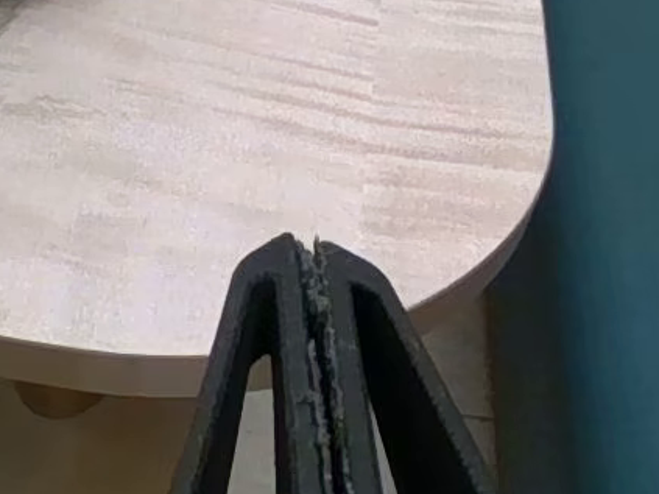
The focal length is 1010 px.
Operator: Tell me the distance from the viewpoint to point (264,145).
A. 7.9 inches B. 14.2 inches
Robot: B.
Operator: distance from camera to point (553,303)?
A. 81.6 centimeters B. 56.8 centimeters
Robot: A.
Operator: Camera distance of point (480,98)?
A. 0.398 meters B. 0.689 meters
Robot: A.
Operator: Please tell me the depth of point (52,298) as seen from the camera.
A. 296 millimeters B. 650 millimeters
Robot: A.
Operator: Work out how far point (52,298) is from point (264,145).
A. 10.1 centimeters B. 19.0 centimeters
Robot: A.
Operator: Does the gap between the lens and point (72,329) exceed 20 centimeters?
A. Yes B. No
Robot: A.
